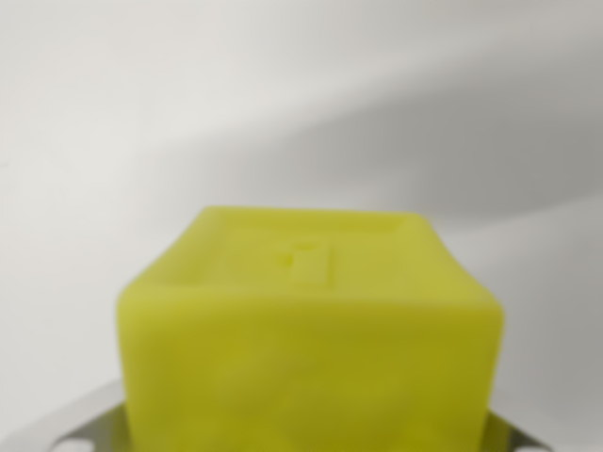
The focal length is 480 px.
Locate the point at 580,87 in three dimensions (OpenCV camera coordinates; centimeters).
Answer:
(12.0, -6.2, 21.2)

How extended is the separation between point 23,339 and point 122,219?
0.088m

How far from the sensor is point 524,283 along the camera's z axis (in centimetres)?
23.9

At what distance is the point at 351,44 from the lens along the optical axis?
0.682ft

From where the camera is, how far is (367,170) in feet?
0.733

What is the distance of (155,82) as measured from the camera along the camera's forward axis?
213 mm

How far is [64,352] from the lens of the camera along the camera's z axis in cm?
25.3

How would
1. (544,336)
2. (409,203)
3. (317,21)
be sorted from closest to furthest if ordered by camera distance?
(317,21), (409,203), (544,336)

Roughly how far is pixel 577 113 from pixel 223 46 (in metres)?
0.160

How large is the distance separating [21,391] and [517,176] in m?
0.279

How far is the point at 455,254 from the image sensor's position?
0.772 ft

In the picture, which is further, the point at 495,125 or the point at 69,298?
the point at 69,298

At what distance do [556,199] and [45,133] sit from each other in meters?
0.239

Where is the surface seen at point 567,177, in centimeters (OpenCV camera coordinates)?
(12.0, -2.3, 22.4)

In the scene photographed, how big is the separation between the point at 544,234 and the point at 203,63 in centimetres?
17.8

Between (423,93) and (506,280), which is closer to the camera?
(423,93)

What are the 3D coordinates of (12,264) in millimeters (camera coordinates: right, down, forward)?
(-147, 18, 239)

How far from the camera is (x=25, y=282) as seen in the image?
0.241m

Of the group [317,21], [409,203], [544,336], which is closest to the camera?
[317,21]

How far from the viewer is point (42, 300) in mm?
244

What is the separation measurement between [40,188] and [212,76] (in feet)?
0.322

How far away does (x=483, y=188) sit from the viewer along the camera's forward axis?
22.6 centimetres

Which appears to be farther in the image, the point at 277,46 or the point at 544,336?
the point at 544,336
